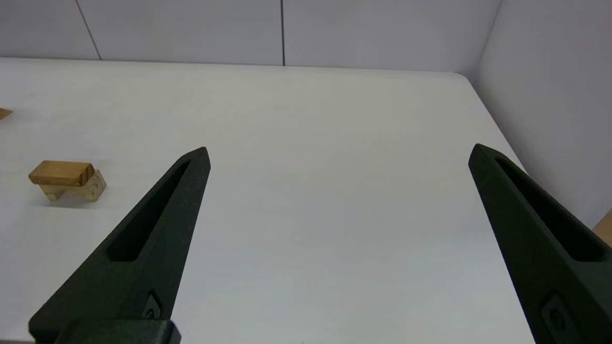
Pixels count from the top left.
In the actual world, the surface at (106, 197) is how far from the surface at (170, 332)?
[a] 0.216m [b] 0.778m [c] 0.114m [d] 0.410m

[d]

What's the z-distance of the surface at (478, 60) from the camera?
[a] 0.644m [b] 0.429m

[a]

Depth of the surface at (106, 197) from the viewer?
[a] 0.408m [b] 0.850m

[a]

